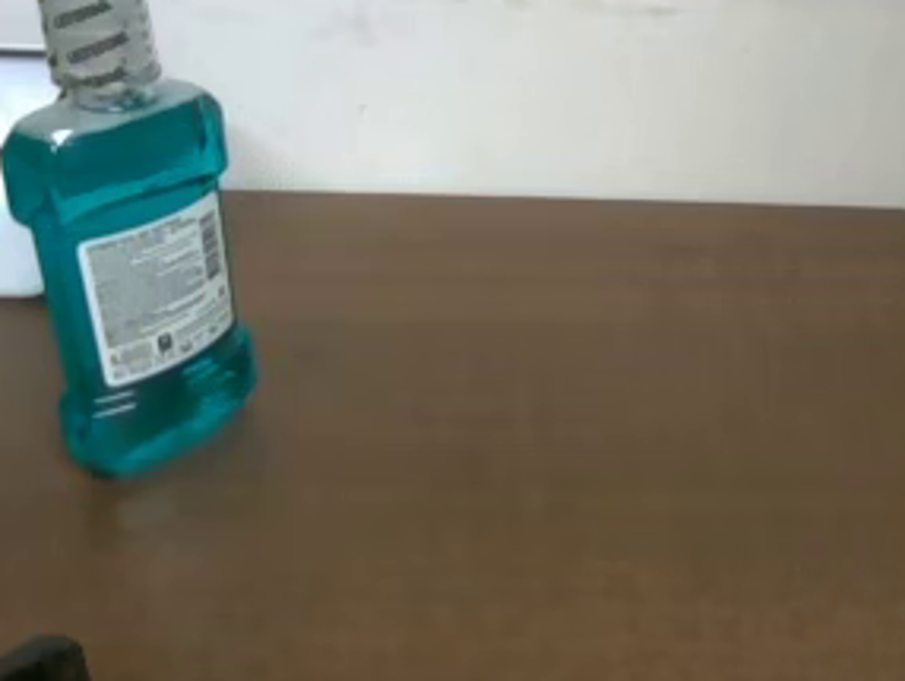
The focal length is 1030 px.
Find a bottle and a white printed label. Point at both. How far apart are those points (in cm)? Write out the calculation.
Bottle: pixel (115, 156), depth ~ 33.4 cm
White printed label: pixel (159, 286), depth ~ 36.3 cm
Difference across the image ~ 4.2 cm
Depth difference = 36.3 - 33.4 = 2.9 cm
Total distance = sqrt(difference across the image**2 + depth difference**2) = sqrt(4.2**2 + 2.9**2) = 5.1 cm
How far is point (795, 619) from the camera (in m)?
0.34
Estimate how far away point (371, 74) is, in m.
0.59
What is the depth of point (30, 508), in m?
0.36
